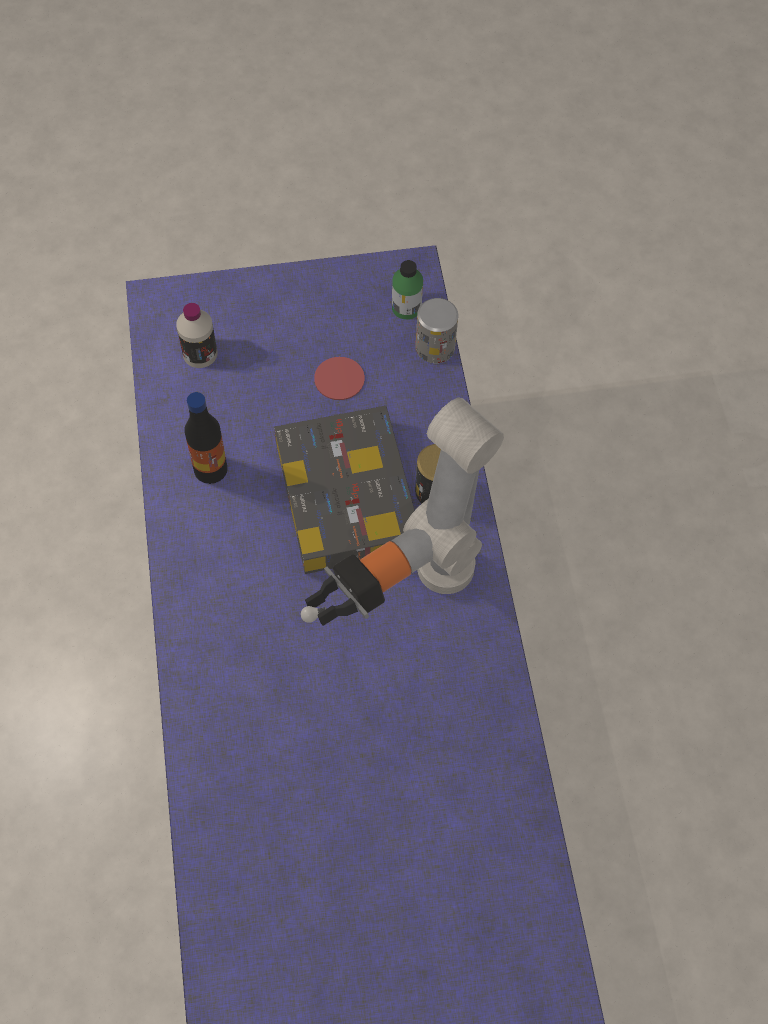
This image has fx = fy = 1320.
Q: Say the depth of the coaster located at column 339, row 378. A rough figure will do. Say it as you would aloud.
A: two hundred forty-four centimetres
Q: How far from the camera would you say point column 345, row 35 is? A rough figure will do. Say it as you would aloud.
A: three hundred seventy-four centimetres
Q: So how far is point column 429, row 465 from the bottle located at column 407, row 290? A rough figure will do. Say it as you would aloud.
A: thirty-eight centimetres
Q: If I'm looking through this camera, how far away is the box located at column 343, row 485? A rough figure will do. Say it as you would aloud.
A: two hundred twenty-seven centimetres
